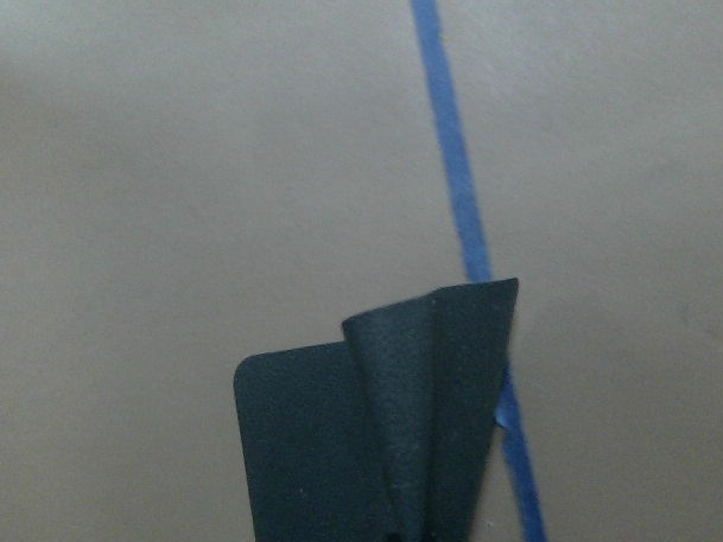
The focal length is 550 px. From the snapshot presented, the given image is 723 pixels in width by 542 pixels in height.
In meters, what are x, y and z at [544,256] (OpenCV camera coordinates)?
(0.068, -0.005, 0.204)

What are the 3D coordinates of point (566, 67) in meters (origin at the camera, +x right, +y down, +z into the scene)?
(0.077, -0.077, 0.206)

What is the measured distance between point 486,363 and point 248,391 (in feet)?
0.316

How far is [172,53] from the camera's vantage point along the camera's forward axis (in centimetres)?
24.6

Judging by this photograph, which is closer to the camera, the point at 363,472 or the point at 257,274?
the point at 363,472

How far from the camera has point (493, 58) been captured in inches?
8.38

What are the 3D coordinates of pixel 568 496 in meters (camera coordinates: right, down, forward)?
(0.074, 0.081, 0.196)

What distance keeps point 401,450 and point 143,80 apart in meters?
0.197

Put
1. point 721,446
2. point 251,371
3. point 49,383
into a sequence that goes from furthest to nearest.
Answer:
point 49,383
point 251,371
point 721,446

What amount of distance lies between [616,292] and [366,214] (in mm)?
98

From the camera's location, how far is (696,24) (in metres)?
0.197

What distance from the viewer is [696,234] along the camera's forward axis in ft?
0.632

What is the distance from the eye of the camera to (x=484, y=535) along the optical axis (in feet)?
0.660

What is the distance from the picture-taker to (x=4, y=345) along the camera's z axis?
257 millimetres

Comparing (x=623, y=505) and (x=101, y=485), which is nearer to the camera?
(x=623, y=505)

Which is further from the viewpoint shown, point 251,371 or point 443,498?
point 251,371

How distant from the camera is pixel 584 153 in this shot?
0.665ft

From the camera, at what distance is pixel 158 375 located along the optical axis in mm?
237

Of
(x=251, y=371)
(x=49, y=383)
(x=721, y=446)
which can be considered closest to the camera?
(x=721, y=446)

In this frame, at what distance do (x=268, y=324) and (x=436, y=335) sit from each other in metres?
0.071

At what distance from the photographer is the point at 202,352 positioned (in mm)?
233

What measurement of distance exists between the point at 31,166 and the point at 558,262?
24.0 centimetres
